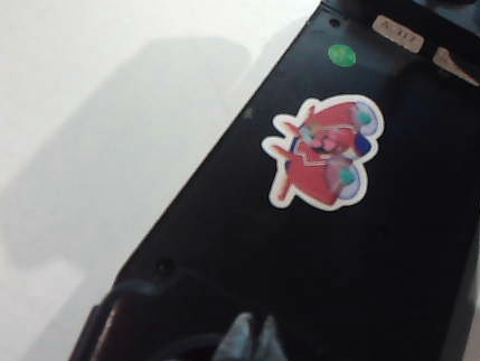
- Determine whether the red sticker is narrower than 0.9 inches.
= no
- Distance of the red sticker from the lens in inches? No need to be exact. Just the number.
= 6
